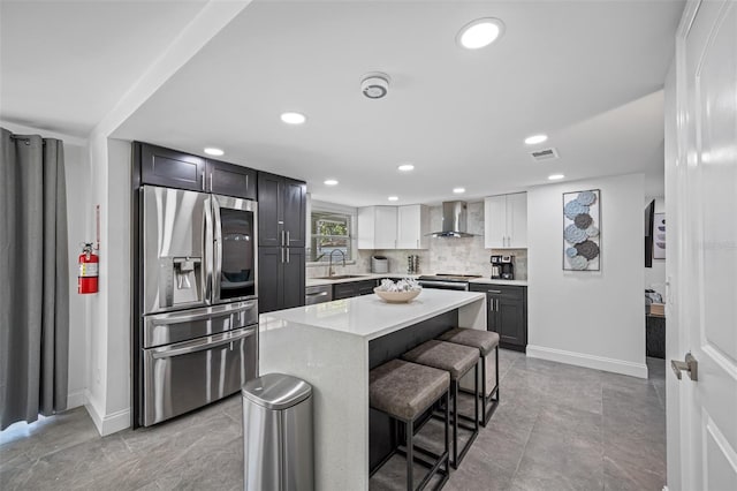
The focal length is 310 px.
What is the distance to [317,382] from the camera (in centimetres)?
164

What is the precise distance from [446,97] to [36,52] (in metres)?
2.09

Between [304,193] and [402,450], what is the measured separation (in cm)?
283

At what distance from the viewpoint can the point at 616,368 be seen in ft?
11.4

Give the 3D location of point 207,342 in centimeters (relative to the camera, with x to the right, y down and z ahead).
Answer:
(-139, 84, 271)

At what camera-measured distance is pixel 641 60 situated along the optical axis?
138 centimetres

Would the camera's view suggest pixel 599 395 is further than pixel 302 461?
Yes

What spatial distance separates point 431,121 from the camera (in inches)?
80.4

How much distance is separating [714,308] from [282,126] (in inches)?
87.6

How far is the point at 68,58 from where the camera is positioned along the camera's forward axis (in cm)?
161

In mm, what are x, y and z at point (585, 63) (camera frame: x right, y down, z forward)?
(974, -814, 1400)

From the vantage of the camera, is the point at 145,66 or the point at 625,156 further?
the point at 625,156

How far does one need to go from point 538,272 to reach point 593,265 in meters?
0.59

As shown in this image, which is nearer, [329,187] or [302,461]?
[302,461]

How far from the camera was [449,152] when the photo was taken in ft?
8.89

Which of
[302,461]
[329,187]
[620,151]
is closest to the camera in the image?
[302,461]

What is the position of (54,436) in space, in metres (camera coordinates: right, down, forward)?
(-2.34, 1.42, 2.33)

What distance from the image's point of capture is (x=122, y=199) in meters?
2.41

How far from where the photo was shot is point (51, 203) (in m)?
2.51

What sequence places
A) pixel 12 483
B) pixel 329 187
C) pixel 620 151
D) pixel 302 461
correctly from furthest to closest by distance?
pixel 329 187 > pixel 620 151 > pixel 12 483 > pixel 302 461

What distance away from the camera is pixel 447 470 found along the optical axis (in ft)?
6.09

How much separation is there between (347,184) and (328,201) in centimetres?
134

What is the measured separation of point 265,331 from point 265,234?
5.15 ft
